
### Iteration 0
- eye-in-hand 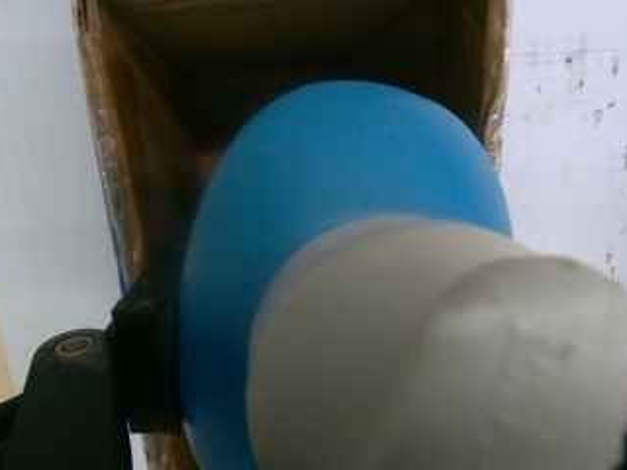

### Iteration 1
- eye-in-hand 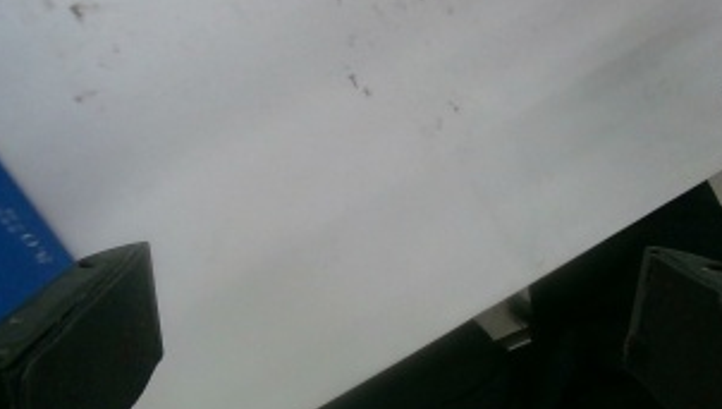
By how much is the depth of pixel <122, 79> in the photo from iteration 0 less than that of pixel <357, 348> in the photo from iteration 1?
8.1 inches.
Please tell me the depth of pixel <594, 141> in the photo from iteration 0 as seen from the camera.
~11.5 inches.
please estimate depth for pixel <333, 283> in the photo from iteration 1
~12.1 inches.
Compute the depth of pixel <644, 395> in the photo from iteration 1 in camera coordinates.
~16.3 inches.
